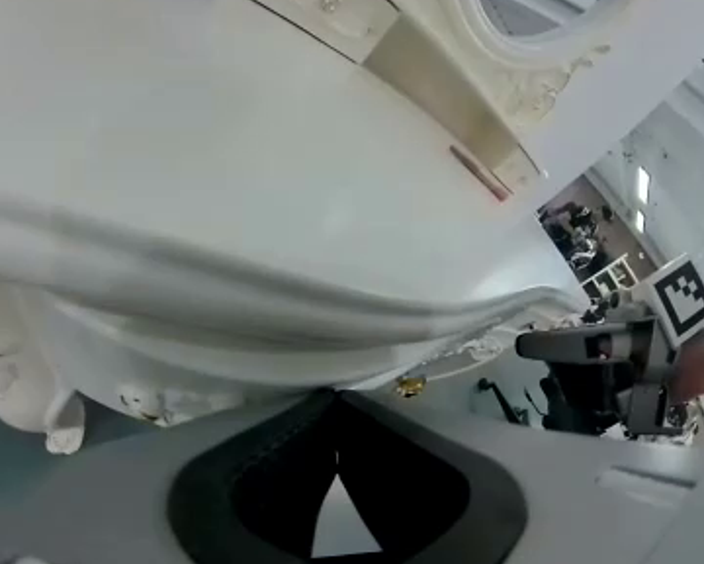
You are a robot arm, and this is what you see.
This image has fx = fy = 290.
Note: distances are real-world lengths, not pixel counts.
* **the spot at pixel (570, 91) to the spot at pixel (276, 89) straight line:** 0.810 m
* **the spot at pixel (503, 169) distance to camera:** 0.567 m
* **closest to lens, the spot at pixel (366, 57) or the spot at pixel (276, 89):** the spot at pixel (276, 89)
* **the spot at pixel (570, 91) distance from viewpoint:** 0.553 m
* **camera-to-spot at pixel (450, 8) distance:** 0.336 m
